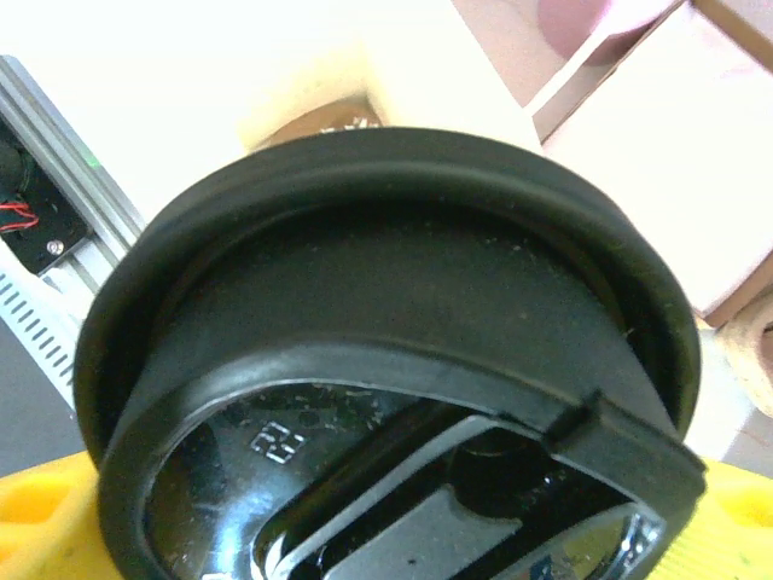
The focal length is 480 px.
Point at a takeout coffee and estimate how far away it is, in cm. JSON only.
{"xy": [387, 361], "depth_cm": 4.9}
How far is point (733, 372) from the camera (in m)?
0.40
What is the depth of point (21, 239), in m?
0.44
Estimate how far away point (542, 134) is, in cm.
45.4
